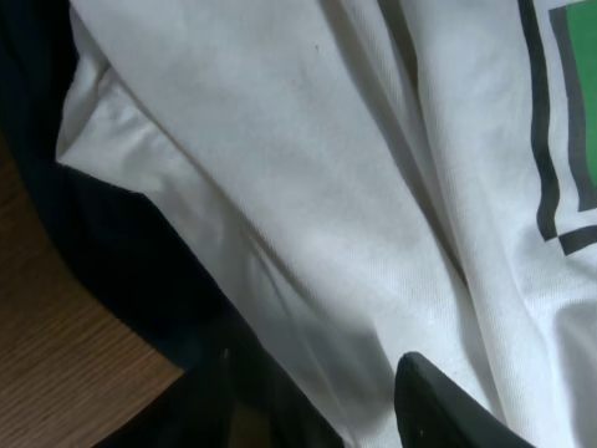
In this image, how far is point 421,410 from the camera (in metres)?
0.076

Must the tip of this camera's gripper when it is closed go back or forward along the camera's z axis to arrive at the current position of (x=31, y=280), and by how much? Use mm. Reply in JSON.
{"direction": "forward", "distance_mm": 42}

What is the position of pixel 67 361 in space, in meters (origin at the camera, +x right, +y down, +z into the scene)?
(-0.080, 0.048, 0.143)

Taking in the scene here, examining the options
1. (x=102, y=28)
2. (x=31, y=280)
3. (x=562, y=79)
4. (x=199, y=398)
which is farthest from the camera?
(x=31, y=280)

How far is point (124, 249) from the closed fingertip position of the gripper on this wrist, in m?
0.074

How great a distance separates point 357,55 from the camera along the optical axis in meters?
0.109

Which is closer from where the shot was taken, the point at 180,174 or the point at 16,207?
the point at 180,174

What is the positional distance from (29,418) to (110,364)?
3.2 centimetres

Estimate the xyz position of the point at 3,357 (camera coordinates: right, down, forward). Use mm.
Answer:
(-99, 45, 139)

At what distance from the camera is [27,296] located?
0.451 feet

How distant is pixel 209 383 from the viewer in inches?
3.01

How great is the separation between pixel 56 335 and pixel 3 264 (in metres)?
0.029

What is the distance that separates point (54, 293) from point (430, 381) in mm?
126

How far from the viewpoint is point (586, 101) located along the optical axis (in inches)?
4.63

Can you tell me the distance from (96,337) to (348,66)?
123 mm

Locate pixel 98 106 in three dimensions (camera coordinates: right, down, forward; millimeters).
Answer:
(-48, -28, 98)

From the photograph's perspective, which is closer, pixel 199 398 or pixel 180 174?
pixel 199 398

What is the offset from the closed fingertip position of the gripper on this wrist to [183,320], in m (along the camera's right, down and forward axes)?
(-0.041, -0.003, 0.040)

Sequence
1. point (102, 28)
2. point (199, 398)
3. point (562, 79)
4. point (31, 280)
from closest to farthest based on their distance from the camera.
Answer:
1. point (199, 398)
2. point (102, 28)
3. point (562, 79)
4. point (31, 280)

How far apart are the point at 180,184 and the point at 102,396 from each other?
9.5 cm

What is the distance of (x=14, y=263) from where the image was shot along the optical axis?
0.443 ft

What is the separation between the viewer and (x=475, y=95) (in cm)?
11.0

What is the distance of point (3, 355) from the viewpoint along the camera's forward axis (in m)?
0.138

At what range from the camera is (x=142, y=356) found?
14.8 cm

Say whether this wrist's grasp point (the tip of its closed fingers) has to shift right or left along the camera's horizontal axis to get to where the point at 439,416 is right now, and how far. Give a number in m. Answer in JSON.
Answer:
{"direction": "right", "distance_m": 0.020}

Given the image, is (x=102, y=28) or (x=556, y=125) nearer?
(x=102, y=28)

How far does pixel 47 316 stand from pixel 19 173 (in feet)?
0.159
